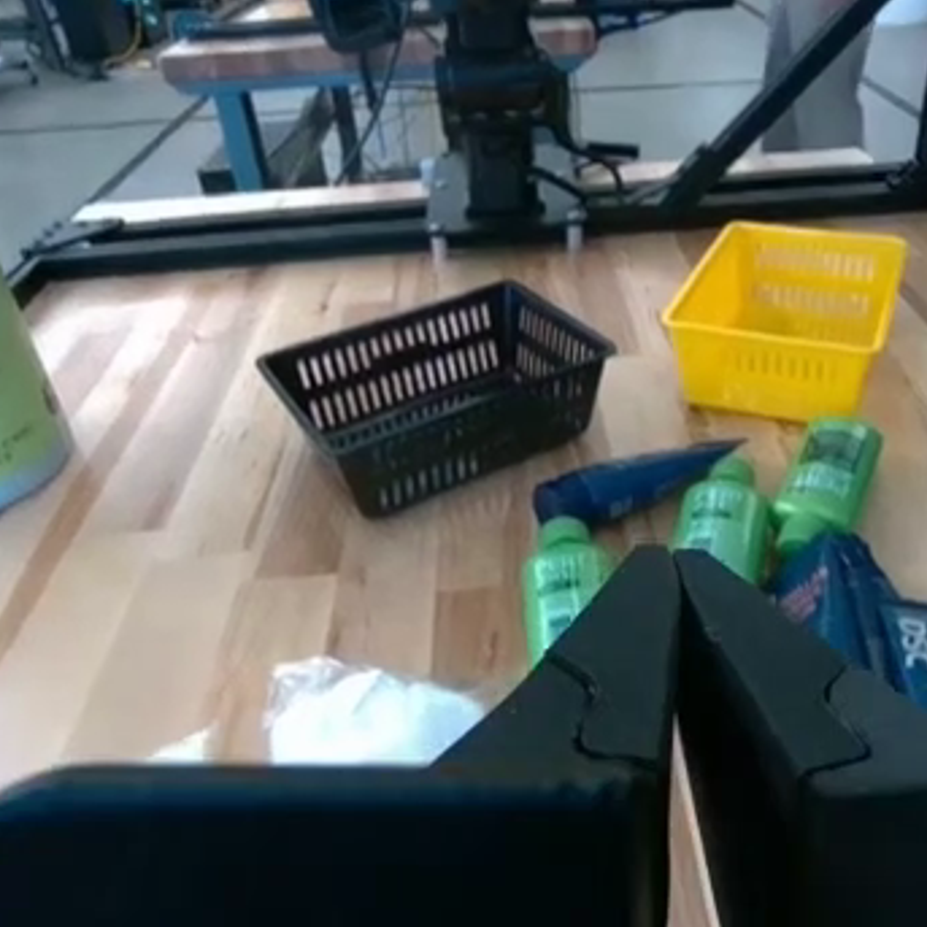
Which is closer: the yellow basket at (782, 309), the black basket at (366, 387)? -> The black basket, I think.
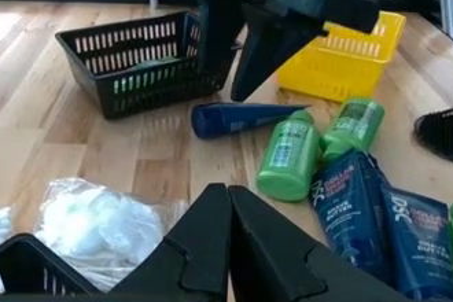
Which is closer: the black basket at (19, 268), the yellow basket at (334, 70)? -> The black basket, I think.
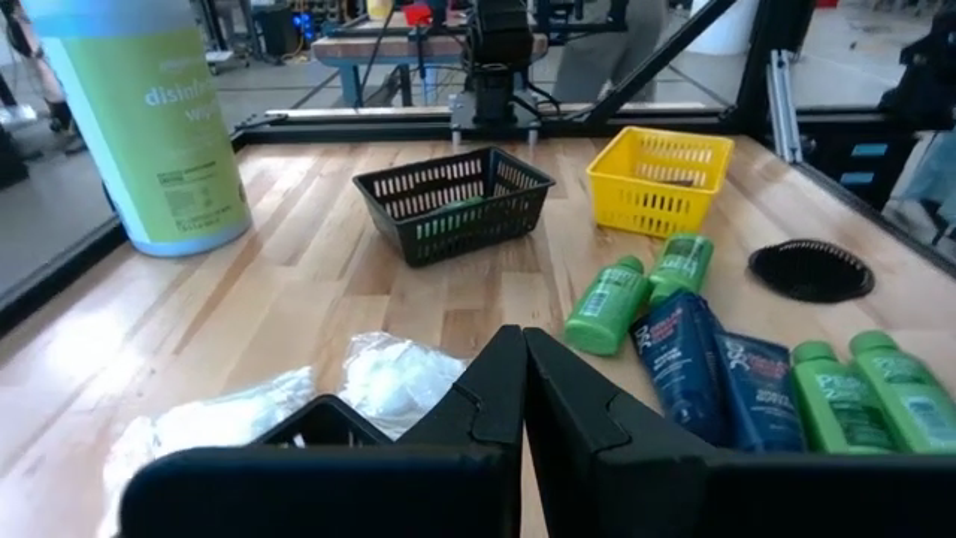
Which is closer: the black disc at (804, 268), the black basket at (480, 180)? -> The black disc, I think.
